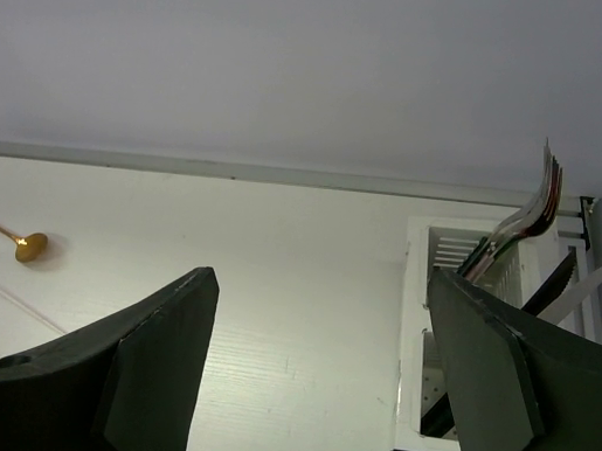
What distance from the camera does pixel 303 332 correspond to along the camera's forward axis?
0.494 m

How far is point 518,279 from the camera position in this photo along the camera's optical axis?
0.360 metres

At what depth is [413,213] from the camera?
552 mm

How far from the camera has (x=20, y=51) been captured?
0.537 m

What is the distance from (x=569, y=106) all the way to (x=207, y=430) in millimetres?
479

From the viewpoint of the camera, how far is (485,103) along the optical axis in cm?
46.0

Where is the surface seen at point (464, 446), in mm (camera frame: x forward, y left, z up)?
(111, -40, -54)

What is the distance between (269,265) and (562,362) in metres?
0.478

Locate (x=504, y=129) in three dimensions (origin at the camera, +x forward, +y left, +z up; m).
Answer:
(0.485, -0.220, 0.104)

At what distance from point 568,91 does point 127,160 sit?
555 mm

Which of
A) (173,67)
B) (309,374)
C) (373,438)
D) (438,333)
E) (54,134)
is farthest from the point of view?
(54,134)

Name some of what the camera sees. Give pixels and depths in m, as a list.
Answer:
- thin grey strip [185,164]: 0.643 m

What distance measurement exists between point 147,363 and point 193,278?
38 millimetres

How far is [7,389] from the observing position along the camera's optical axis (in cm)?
5.5

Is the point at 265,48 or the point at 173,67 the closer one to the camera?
the point at 265,48

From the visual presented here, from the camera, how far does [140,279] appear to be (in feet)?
1.805

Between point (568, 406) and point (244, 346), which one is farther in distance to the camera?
point (244, 346)

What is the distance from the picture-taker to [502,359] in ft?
0.278
